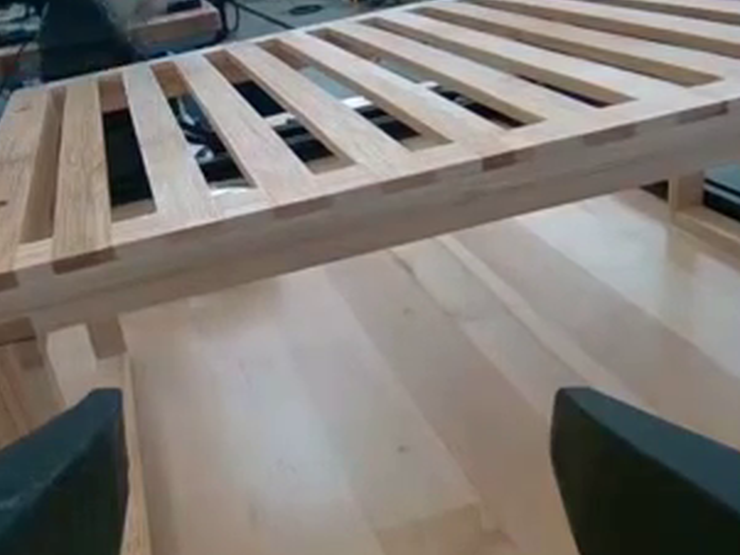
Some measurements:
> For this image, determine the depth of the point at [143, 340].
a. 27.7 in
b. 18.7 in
b
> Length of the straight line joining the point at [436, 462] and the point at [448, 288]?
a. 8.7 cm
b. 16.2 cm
b
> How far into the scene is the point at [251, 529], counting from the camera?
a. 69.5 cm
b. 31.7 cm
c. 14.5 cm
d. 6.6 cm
b
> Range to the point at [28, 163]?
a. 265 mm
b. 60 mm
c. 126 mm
a
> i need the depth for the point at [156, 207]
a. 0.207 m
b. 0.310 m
a
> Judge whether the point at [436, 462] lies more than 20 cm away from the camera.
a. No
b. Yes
b
